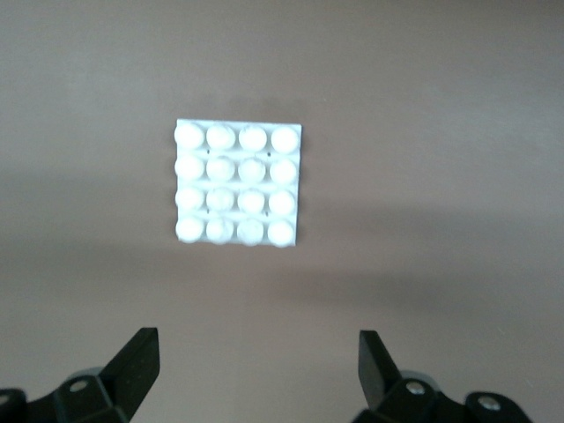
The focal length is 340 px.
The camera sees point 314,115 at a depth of 351 millimeters.
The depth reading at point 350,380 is 407 millimeters.
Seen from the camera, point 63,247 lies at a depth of 379 millimeters.
